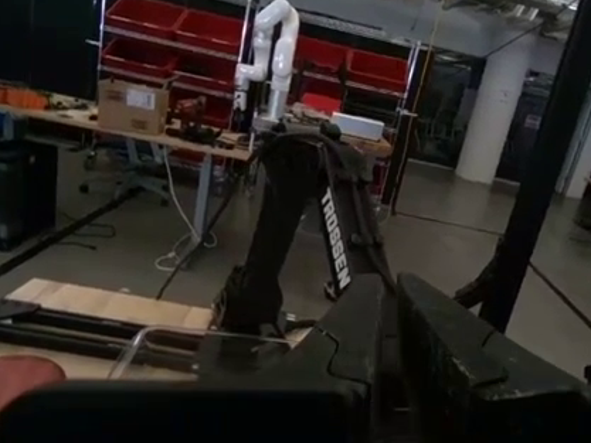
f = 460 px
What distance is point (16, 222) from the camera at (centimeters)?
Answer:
288.0
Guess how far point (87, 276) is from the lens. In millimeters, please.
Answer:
2686
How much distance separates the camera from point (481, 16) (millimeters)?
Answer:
4852
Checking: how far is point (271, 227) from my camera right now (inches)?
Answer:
22.5
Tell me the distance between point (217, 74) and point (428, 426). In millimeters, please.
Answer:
4178
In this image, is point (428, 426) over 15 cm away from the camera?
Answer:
No
